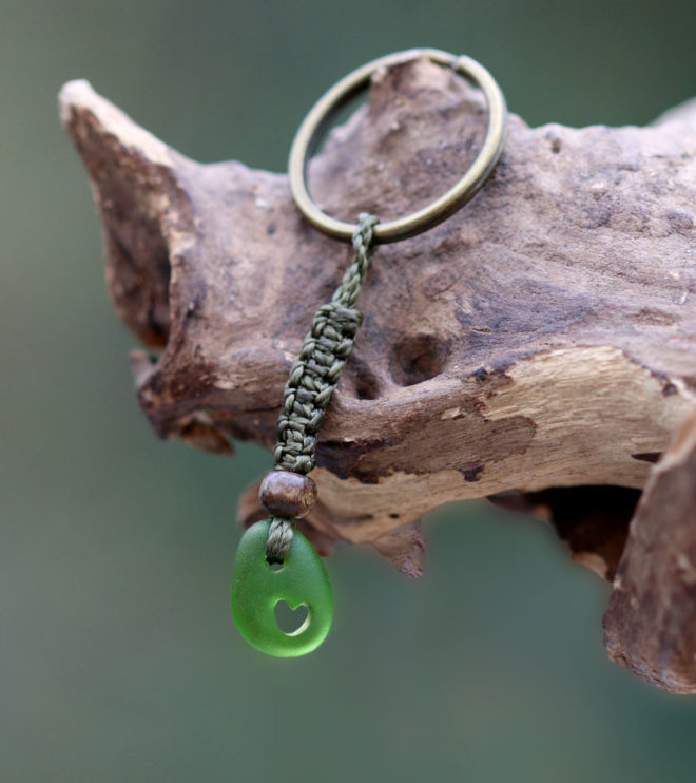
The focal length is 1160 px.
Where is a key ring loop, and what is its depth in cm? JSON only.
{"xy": [436, 207], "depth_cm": 16.6}
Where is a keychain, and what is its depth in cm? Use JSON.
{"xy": [321, 369], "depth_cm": 16.1}
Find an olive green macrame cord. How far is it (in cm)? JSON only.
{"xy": [316, 378], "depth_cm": 16.1}
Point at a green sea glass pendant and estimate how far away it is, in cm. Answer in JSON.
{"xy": [277, 589], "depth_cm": 16.0}
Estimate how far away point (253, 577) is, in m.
0.16
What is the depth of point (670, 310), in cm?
15.1
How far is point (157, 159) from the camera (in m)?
0.18
